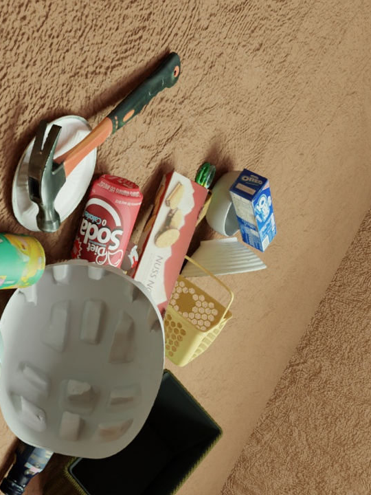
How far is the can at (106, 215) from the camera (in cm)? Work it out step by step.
Edge pixels: (121, 177), (95, 263)
Physical span ≈ 12.9 cm
Span in the image = sqrt((121 - 95)^2 + (263 - 177)^2) = 90 px
Focal length ≈ 630 px
Depth = focal length * physical span / span in the image = 630 * 12.9 / 90 = 90.3 cm
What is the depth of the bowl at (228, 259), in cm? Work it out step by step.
Edge pixels: (181, 273), (265, 264)
Physical span ≈ 17.2 cm
Span in the image = sqrt((265 - 181)^2 + (273 - 264)^2) = 84 px
Depth = focal length * physical span / span in the image = 630 * 17.2 / 84 = 129.0 cm
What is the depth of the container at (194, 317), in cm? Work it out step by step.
Edge pixels: (211, 273), (177, 366)
Physical span ≈ 17.4 cm
Span in the image = sqrt((211 - 177)^2 + (366 - 273)^2) = 99 px
Depth = focal length * physical span / span in the image = 630 * 17.4 / 99 = 110.7 cm
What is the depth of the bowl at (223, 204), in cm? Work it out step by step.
Edge pixels: (227, 172), (226, 236)
Physical span ≈ 12.9 cm
Span in the image = sqrt((227 - 226)^2 + (236 - 172)^2) = 64 px
Depth = focal length * physical span / span in the image = 630 * 12.9 / 64 = 127.0 cm
